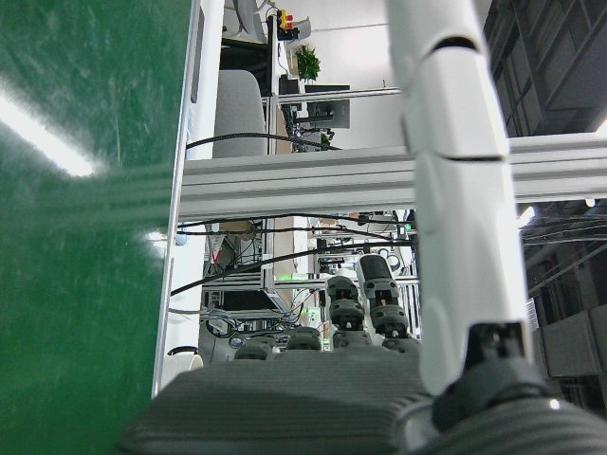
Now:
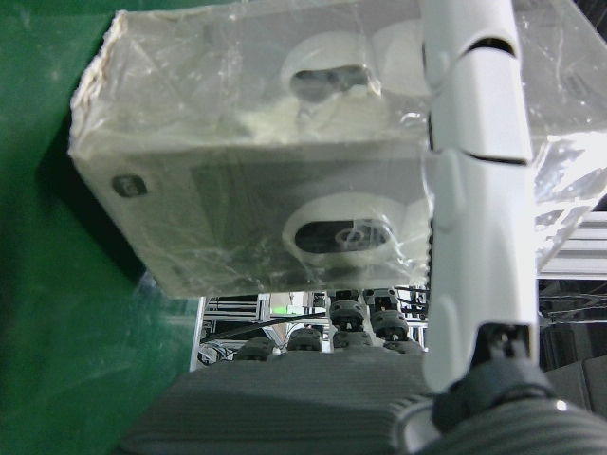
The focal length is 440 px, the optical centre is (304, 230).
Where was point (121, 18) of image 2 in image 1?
out of view
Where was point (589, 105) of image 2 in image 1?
out of view
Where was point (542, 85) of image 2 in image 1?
out of view
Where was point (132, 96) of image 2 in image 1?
out of view
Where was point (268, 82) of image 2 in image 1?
out of view
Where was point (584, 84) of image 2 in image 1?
out of view
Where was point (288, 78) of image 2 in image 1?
out of view
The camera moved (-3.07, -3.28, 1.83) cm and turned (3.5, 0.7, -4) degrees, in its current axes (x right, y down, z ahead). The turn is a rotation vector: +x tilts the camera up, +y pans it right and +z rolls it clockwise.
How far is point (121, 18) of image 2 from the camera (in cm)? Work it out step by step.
In image 1: out of view, so can't triangulate
Estimated depth ≈ 13.5 cm
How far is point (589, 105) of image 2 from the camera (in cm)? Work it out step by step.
In image 1: out of view, so can't triangulate
Estimated depth ≈ 10.5 cm
